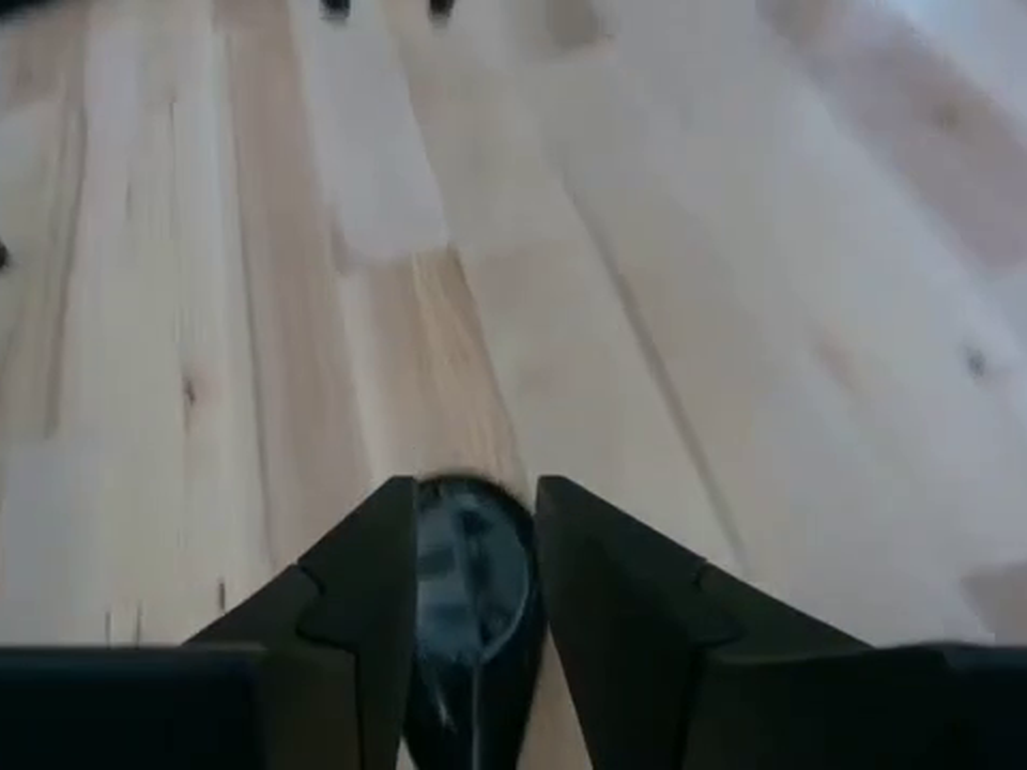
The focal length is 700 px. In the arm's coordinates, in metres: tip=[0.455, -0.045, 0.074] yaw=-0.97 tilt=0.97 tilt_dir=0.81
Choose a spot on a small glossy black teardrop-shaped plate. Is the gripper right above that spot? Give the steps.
Small glossy black teardrop-shaped plate: pixel (482, 617)
Where the gripper would land: (554, 636)
Offset right in the image ≈ -0.017 m
Offset up in the image ≈ 0.005 m
Image right, in the arm's axes = (cos(yaw), sin(yaw)) = (cos(-0.97), sin(-0.97)) = (0.565, -0.825)
Image up, in the arm's axes = (-sin(yaw), cos(yaw)) = (0.825, 0.565)
Move = offset right · image right + offset up · image up = -0.017 · (0.565, -0.825) + 0.005 · (0.825, 0.565) = (-0.005, 0.017) m
New position = tip + move = (0.455, -0.045) + (-0.005, 0.017) = (0.450, -0.028) m
Length of the move = √((-0.005)² + 0.017²) = 0.018 m
Lined up (within 0.02 m)? 0.018 < 0.02, so yes
